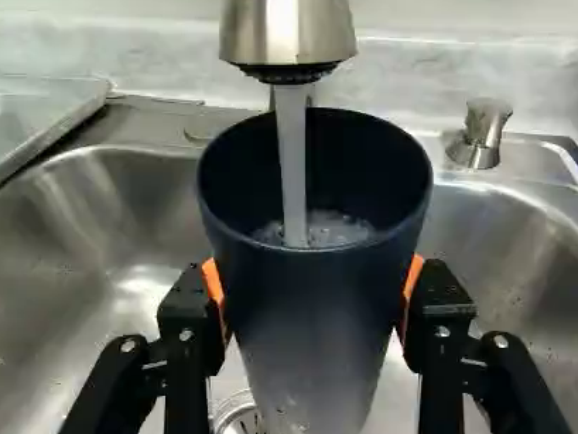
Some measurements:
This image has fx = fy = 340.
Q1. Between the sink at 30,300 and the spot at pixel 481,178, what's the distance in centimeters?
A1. 48.2 centimeters.

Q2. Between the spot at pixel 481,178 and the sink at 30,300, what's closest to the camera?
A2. The spot at pixel 481,178.

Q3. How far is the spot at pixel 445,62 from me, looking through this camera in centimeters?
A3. 35.7 centimeters.

